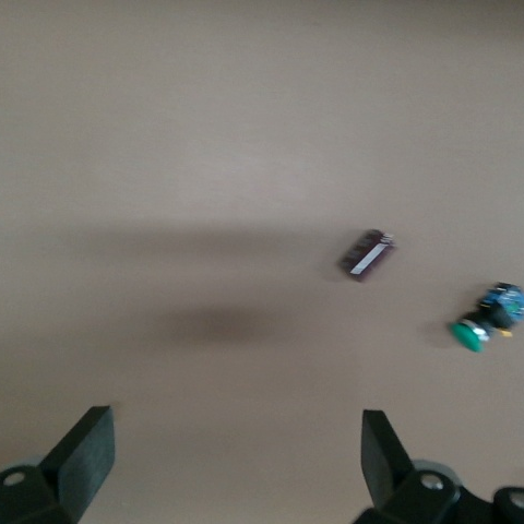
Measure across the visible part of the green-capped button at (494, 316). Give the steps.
Physical size ≈ 8.3 cm
Endpoints: (464, 345), (522, 291)
Apparent size = √((522 − 464)² + (345 − 291)²) = 79 px
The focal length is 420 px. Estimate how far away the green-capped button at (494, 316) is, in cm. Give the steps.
Depth = focal length × physical size ÷ apparent size = 420 × 8.3 ÷ 79 = 44.1 cm
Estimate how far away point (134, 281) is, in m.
0.43
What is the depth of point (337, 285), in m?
0.45
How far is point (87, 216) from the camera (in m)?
0.42
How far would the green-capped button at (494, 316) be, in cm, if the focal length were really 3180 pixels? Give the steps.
Depth = focal length × physical size ÷ apparent size = 3180 × 8.3 ÷ 79 = 334.1 cm
